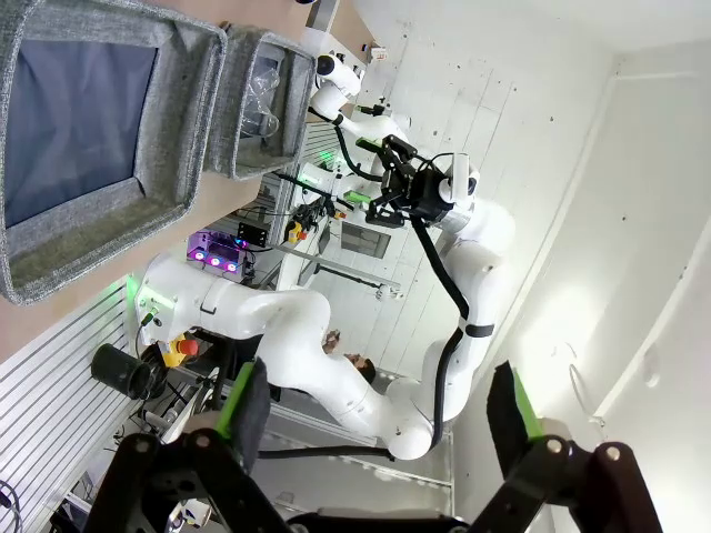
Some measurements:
What's the depth to the point at x=169, y=137?
A. 25 centimeters
B. 42 centimeters
C. 70 centimeters
Answer: B. 42 centimeters
If you measured straight from the point at x=169, y=137 to the point at x=284, y=119 with a ruler, what would you get?
A. 36 centimeters
B. 71 centimeters
Answer: A. 36 centimeters
How far is the point at x=284, y=119 from where the picture was taken?
A. 40 centimeters
B. 75 centimeters
Answer: B. 75 centimeters
